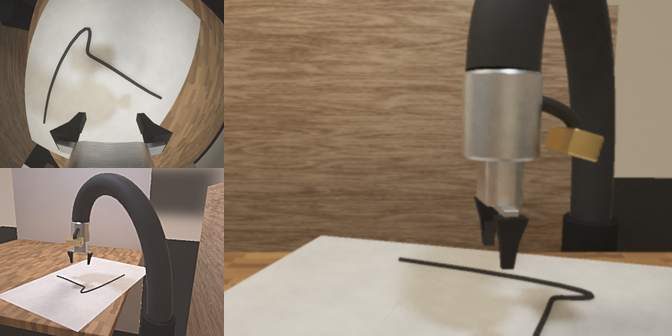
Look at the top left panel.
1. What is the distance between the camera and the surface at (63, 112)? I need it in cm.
18.1 cm
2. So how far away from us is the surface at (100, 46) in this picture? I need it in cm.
14.8 cm
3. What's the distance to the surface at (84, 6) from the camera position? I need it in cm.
12.5 cm
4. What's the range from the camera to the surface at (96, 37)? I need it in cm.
14.3 cm
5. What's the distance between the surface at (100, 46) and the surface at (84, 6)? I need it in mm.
88 mm
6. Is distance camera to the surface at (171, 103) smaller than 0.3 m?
Yes
